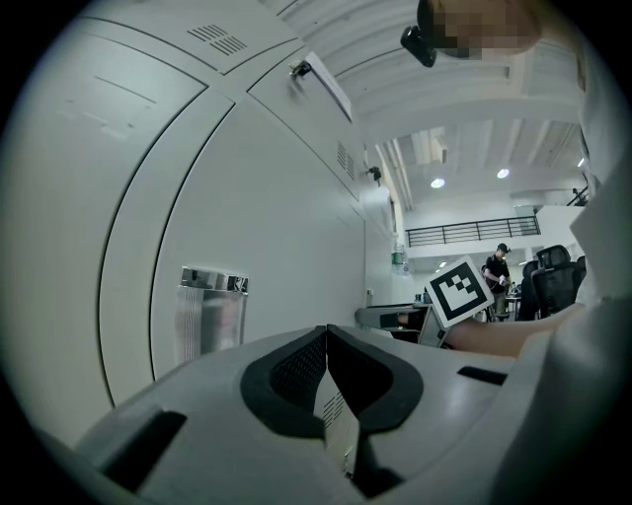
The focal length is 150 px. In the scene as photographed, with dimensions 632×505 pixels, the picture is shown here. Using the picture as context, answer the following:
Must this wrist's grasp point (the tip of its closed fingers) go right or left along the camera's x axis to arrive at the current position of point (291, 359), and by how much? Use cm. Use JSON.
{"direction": "left", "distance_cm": 2.2}

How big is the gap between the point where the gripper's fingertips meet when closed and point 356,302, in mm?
154

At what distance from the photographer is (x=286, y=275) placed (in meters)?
0.13

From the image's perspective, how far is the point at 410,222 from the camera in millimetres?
5525

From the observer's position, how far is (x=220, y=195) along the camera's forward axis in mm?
87

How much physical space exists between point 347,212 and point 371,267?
0.490 feet

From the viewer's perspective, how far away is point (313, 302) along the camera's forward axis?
157 mm

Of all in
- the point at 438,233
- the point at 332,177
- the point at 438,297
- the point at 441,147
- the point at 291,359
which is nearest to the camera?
the point at 291,359

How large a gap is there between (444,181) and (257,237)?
6.50 meters

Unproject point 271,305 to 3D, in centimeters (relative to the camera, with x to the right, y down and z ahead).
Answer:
(-4.0, 4.2, 11.3)

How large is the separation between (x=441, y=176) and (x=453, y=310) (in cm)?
616.1

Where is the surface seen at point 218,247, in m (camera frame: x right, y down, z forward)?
(-0.065, -0.004, 0.085)

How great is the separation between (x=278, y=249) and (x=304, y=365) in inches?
3.53

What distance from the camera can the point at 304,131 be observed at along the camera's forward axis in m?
0.17

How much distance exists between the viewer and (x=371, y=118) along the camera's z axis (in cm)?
112.8

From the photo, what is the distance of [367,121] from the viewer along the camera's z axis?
45.51 inches

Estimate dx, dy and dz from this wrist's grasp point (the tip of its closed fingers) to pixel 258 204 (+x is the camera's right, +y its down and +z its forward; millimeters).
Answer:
(-58, -92, 1)

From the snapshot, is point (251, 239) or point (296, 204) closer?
point (251, 239)

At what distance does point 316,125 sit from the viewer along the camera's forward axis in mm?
193

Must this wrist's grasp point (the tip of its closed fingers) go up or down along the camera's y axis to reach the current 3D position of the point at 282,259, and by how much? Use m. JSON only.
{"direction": "up", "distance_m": 0.048}

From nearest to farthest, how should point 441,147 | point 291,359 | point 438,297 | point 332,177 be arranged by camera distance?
1. point 291,359
2. point 438,297
3. point 332,177
4. point 441,147

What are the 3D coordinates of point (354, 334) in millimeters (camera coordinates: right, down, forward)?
(22, 54, 91)

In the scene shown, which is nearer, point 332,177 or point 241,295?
point 241,295

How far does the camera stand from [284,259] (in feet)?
0.43

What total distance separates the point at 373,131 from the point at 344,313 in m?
1.63

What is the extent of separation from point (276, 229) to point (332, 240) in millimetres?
90
